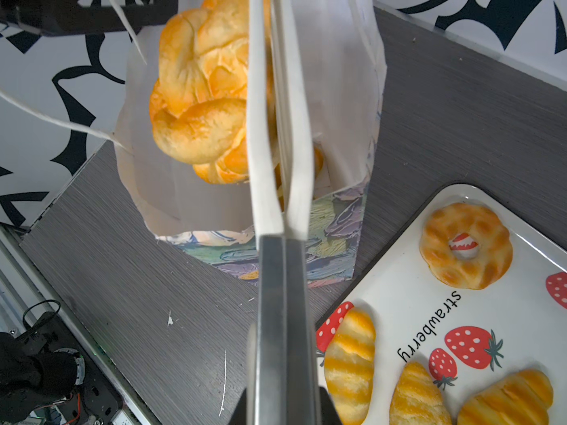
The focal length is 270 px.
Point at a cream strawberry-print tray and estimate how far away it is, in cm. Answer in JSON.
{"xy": [551, 318], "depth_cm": 32.7}
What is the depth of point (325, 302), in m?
0.374
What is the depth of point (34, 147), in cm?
47.6
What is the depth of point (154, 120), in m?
0.125
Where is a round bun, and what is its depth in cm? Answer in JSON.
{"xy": [470, 223], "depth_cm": 34.7}
